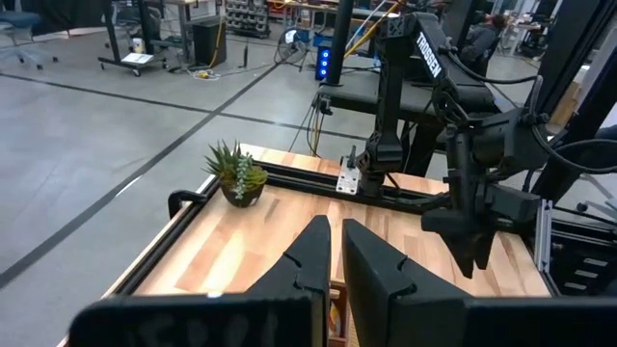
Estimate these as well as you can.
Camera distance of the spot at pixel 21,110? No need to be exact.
284 centimeters.

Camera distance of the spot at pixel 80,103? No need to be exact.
308 centimeters.

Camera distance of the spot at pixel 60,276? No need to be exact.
147 centimeters.

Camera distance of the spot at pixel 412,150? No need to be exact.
106 centimeters.

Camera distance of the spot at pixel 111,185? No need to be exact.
208 centimeters.

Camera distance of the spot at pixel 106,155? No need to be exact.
237 centimeters.

